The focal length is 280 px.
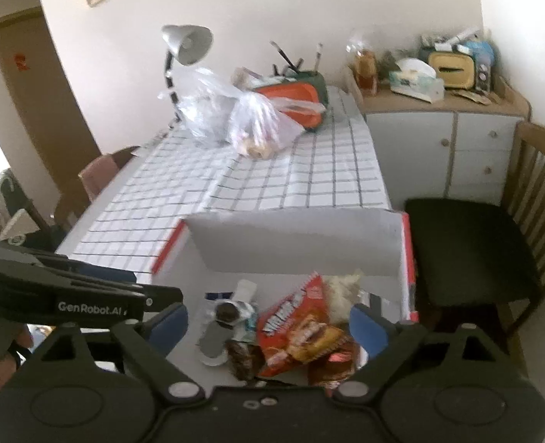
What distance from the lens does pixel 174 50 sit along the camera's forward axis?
0.706 metres

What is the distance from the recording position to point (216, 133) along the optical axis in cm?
76.9

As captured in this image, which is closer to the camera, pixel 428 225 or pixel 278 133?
pixel 278 133

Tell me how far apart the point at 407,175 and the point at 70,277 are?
0.920m

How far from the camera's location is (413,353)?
0.219ft

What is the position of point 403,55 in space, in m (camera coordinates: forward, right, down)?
(0.800, 0.449, -0.581)

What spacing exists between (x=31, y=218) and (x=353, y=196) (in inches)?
83.67

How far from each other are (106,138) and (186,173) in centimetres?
88.4

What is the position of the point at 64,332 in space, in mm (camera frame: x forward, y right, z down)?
(65, -63, 32)

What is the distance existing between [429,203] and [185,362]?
87.8 centimetres

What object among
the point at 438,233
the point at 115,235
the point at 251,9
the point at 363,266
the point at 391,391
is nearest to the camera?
the point at 391,391

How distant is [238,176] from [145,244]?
24.8 centimetres

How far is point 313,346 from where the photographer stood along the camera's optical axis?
0.791ft

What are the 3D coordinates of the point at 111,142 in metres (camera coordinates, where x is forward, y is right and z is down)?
(1.263, -0.817, -0.415)

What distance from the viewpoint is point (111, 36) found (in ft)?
2.948

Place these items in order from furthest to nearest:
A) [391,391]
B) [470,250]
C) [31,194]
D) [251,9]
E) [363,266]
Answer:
[31,194], [251,9], [470,250], [363,266], [391,391]

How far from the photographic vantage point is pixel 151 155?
86.5 centimetres

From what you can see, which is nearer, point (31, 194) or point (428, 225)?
point (428, 225)

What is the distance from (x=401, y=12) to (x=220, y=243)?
1.023 metres

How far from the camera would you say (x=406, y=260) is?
0.785 ft

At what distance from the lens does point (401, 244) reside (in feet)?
0.975

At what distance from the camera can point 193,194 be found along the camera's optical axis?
0.615 m
